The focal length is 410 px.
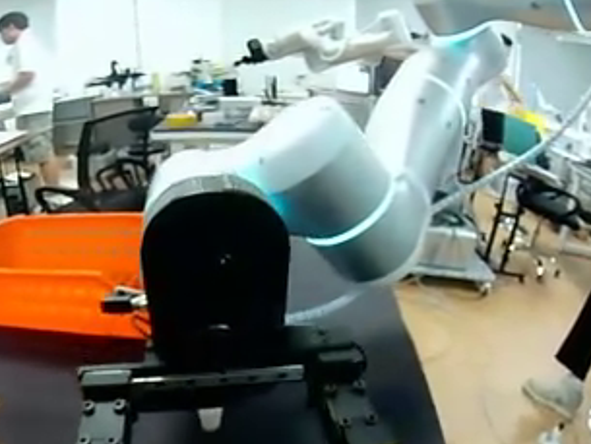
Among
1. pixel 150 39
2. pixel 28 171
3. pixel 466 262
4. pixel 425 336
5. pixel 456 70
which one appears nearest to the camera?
pixel 456 70

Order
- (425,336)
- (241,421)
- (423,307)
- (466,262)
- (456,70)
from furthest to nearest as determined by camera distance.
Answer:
(466,262) → (423,307) → (425,336) → (456,70) → (241,421)

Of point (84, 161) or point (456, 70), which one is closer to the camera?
point (456, 70)

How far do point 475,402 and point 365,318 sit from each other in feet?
4.033

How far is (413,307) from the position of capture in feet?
6.334

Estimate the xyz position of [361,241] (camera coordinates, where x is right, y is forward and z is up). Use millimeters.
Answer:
(54, 338, -14)

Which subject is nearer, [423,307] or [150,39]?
[423,307]

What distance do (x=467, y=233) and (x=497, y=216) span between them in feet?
1.113

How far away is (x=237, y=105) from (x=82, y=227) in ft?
4.970

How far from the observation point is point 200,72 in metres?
3.709

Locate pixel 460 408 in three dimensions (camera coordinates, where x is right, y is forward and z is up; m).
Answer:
(0.655, 1.353, -0.635)

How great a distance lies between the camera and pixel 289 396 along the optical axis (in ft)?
1.162

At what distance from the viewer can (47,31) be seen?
165.93 inches

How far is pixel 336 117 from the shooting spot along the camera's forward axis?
0.305m

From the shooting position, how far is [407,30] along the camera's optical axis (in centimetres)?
147.1

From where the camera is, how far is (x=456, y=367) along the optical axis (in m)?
1.562

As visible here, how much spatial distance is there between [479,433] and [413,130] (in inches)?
51.44

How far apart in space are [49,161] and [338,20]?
2.207 m

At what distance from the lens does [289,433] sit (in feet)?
1.027

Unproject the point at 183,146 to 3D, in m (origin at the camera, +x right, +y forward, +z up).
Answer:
(-0.453, 1.680, 0.330)

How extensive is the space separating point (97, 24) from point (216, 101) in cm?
329.5

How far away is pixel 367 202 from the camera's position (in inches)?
12.84

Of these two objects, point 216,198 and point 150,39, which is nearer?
point 216,198
